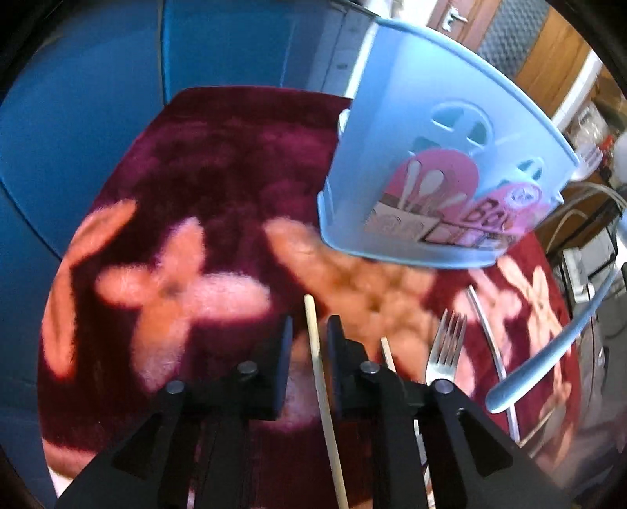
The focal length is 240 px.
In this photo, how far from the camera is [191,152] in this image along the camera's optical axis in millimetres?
182

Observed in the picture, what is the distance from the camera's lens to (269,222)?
0.158 meters

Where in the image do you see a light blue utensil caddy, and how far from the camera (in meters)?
[439,164], 0.095 meters

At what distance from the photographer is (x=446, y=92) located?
0.214 ft

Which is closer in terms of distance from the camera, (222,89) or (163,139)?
(163,139)

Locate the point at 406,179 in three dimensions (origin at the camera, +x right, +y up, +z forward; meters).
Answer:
(0.045, 0.039, 0.105)

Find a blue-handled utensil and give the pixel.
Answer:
(549, 352)

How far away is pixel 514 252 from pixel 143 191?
1.284ft

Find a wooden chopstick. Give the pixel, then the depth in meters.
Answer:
(319,376), 0.111 meters

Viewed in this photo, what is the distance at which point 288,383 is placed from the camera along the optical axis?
0.106 meters

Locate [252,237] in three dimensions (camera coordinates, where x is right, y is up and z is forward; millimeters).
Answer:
(-38, 15, 149)

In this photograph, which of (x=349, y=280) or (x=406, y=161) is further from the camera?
(x=349, y=280)

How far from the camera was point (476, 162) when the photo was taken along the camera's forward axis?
0.294ft

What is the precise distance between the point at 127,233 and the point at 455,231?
0.717 ft

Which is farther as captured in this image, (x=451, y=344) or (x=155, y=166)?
(x=155, y=166)

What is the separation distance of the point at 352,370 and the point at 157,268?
119 mm

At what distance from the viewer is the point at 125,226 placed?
12.8 cm

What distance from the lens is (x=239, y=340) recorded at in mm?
113

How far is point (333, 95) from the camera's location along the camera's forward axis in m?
0.312

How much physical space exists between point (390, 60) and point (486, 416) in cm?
13.3

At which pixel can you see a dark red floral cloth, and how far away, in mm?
(219, 188), 165 mm

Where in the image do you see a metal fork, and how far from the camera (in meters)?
[447, 343], 0.134 meters
